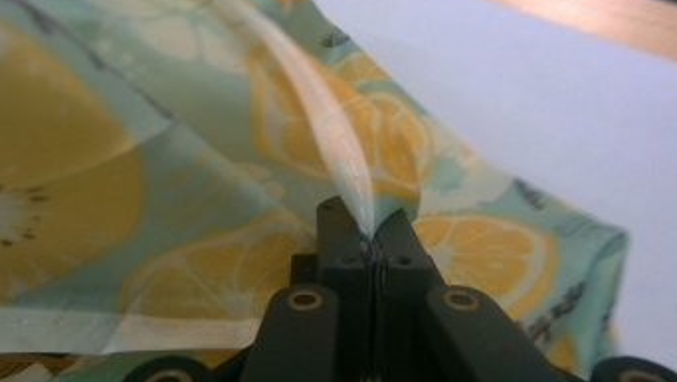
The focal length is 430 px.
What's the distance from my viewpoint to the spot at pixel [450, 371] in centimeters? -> 6.1
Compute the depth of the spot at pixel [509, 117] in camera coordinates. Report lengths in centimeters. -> 20.4
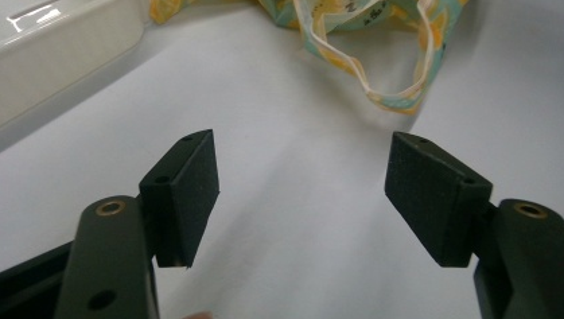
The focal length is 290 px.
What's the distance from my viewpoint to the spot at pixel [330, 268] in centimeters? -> 14.1
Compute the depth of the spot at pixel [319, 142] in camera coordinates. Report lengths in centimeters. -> 17.8
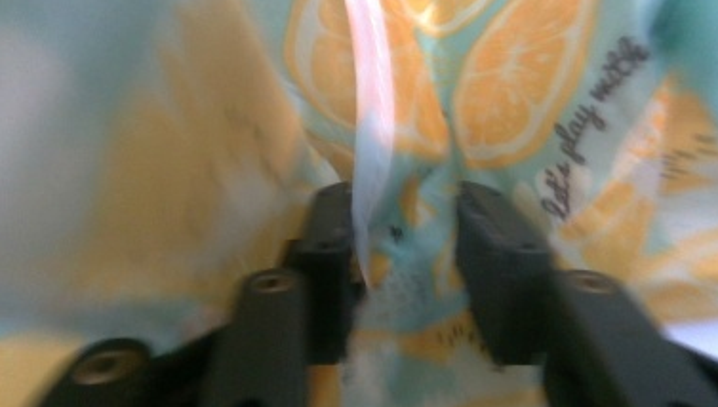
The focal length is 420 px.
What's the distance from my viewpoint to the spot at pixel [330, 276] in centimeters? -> 7.7
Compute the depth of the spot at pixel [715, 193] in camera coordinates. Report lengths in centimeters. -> 9.0
